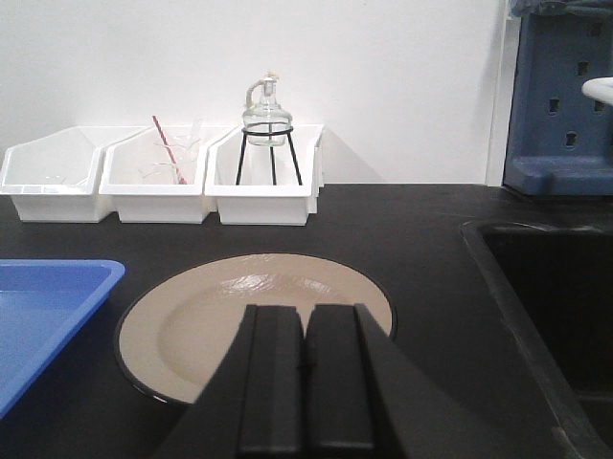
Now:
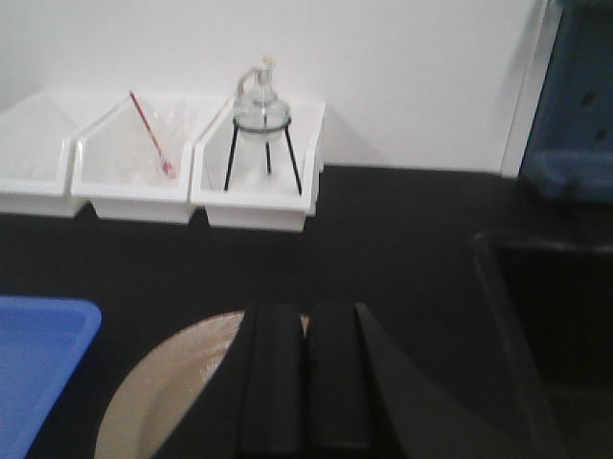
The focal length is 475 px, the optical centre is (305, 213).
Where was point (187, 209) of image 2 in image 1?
[201, 210]
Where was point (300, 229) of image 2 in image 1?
[303, 222]
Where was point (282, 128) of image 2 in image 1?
[285, 133]
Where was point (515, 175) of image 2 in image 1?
[499, 185]
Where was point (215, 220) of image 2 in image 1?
[227, 217]
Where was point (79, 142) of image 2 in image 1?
[108, 150]
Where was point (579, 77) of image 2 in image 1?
[543, 89]
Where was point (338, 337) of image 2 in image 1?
on the gripper
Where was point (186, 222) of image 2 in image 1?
[200, 221]
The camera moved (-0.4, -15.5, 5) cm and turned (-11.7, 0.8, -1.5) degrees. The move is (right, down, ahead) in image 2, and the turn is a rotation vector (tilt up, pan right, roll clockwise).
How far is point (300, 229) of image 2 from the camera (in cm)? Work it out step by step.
Match in image 1: (303, 222)
Lens distortion: small
Corrected for the turn = (303, 222) rotated by (11.7, -0.8, 1.5) degrees = (297, 124)
Parallax in y = 124 - 229 = -105 px
Pixels from centre = 124 - 213 = -89 px
Depth = (focal length * move down - pixels from centre * move ahead) / parallax = (475 * (-15.5) - (-89) * 5) / (-105) = (-7362.5 - (-445)) / (-105) = -6917.5 / (-105) = 65.9 cm
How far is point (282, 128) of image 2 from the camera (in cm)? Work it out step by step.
Match in image 1: (285, 133)
Lens distortion: small
Corrected for the turn = (285, 133) rotated by (11.7, -0.8, 1.5) degrees = (281, 27)
Parallax in y = 27 - 128 = -101 px
Pixels from centre = 27 - 213 = -186 px
Depth = (focal length * move down - pixels from centre * move ahead) / parallax = (475 * (-15.5) - (-186) * 5) / (-101) = (-7362.5 - (-930)) / (-101) = -6432.5 / (-101) = 63.7 cm
